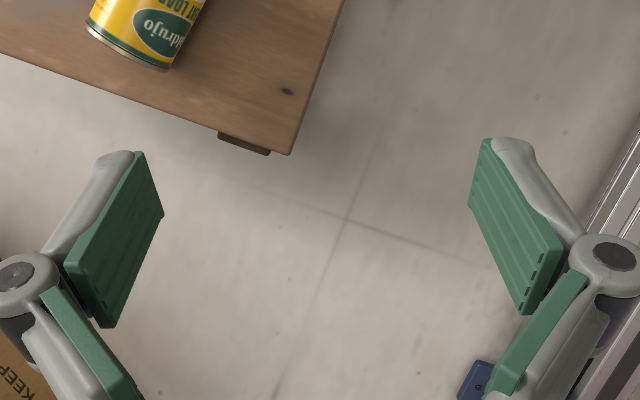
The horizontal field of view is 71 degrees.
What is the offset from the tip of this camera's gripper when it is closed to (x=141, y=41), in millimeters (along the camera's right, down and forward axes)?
(-100, -84, 120)

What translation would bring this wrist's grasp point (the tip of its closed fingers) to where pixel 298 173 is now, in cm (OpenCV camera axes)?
(-2.1, -2.1, 33.6)

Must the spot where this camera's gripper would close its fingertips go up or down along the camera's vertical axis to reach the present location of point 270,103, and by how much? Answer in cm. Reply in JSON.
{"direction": "up", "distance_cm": 6.1}

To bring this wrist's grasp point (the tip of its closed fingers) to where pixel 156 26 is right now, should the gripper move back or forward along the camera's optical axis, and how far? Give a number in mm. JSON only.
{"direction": "forward", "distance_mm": 119}

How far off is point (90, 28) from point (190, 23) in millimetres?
56

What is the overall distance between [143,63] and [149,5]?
0.03m

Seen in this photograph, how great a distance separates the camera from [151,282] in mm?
508

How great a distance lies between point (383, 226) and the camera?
48.9 cm

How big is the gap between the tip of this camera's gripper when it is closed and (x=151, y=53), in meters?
0.18

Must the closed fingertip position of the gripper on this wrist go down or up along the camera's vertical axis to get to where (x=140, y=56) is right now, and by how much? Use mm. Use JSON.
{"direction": "up", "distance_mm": 76}

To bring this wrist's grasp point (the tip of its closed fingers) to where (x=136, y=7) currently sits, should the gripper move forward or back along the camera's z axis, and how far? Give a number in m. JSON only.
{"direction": "forward", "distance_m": 0.112}

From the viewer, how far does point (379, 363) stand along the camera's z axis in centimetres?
54.0

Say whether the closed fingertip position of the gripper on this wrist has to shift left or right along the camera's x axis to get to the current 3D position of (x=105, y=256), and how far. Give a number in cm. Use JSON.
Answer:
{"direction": "left", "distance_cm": 4.9}

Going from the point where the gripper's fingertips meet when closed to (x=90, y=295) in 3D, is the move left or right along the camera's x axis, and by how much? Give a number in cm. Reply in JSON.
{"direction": "left", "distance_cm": 5.0}

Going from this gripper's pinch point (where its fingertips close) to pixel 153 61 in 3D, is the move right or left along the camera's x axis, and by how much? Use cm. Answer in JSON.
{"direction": "left", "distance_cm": 9.7}

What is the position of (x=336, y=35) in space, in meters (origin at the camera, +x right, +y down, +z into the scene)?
(0.016, -0.159, 0.433)

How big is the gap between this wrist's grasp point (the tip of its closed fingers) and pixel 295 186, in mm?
341

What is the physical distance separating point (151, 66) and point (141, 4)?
3.5cm

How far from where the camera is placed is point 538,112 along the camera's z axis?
17.89 inches

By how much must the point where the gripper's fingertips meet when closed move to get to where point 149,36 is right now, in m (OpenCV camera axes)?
(-0.096, -0.087, 0.120)
